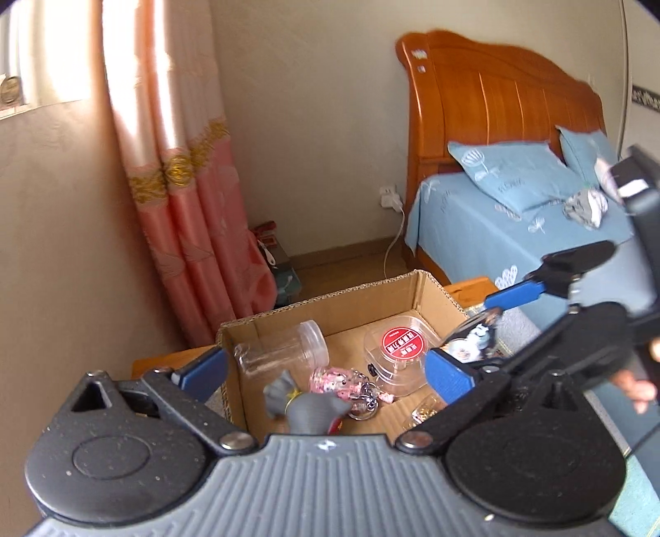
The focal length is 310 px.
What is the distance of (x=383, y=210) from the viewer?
4.619ft

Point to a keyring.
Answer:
(334, 380)

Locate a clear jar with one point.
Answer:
[281,349]

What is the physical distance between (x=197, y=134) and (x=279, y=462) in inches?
23.57

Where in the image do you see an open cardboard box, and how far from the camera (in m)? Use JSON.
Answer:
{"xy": [330, 298], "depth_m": 0.338}

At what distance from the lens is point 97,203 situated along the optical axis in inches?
14.14

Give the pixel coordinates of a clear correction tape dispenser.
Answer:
(474, 339)

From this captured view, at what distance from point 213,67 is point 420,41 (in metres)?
0.80

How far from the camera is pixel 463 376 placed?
0.10 metres

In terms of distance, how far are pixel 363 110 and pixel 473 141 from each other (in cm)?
48.5

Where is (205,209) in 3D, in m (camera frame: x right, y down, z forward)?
(-0.242, -0.136, 0.572)

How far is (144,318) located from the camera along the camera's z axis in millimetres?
478

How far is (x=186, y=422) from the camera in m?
0.07

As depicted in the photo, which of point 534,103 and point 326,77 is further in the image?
point 534,103

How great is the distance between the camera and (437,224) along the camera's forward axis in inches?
43.14

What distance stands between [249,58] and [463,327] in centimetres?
111.3

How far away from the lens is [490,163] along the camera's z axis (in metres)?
1.01

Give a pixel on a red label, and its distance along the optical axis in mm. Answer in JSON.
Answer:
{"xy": [402, 355], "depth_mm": 291}

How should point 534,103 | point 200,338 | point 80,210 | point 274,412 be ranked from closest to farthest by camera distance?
point 274,412 → point 80,210 → point 200,338 → point 534,103

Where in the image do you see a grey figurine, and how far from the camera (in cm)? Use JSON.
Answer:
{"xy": [305, 407], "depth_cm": 24.8}

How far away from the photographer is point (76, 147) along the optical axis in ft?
0.96

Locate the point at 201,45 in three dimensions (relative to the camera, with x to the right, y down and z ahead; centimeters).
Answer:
(-31.0, -57.6, 55.4)

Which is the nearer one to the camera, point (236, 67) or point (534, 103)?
point (236, 67)
